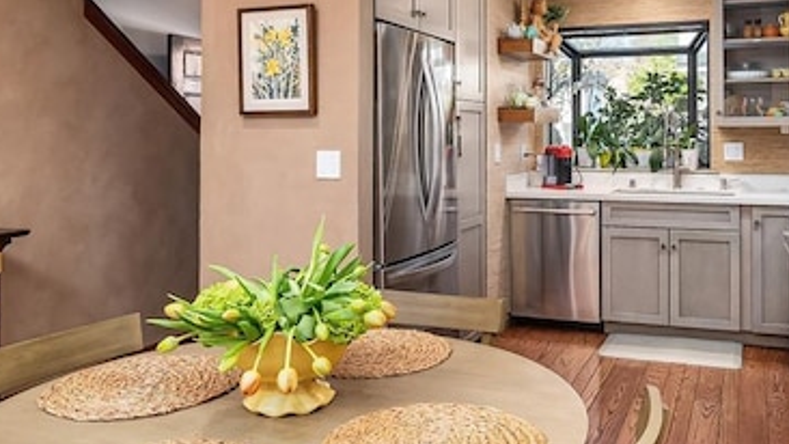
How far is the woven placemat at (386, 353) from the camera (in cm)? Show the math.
Endpoints: (336, 365), (452, 350)
Physical size ≈ 28.9 cm
Size in the image = sqrt((452 - 336)^2 + (365 - 350)^2) = 117 px
Focal length ≈ 770 px
Distance from the camera = focal length * physical size / size in the image = 770 * 28.9 / 117 = 190.2 cm
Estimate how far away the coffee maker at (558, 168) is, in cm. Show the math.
Endpoints: (558, 144), (558, 187)
Physical size ≈ 31.3 cm
Size in the image = 187 - 144 = 43 px
Distance from the camera = focal length * physical size / size in the image = 770 * 31.3 / 43 = 560.5 cm
